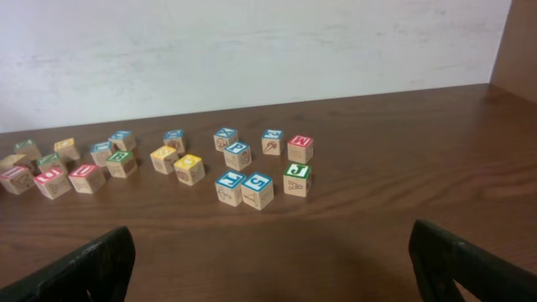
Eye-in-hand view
Toward the red-lettered wooden cube at (86, 177), the yellow-topped cube at (189, 168) needs a camera-frame move of 14.6 centimeters left, 1.3 centimeters down and 0.4 centimeters forward.
To reach the green block at (297, 170), the red-lettered wooden cube at (86, 177) would have to move horizontally in the image, toward the right.
